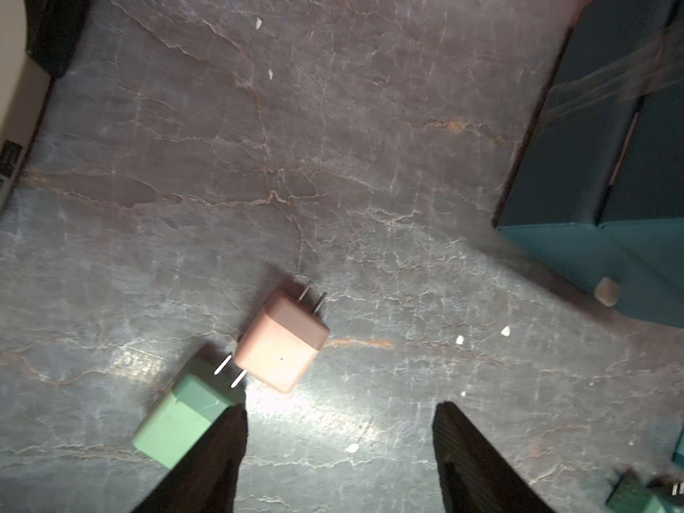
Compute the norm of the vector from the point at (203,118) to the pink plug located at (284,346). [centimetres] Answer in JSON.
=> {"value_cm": 13.9}
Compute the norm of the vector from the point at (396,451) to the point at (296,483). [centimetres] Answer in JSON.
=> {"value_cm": 7.8}
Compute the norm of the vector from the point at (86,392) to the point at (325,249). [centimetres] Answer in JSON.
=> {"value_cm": 16.1}
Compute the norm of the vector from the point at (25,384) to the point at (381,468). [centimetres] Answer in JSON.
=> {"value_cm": 23.3}
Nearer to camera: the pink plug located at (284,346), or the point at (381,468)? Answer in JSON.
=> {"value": "pink plug located at (284,346)"}
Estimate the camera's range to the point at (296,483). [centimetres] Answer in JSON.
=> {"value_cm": 20.5}
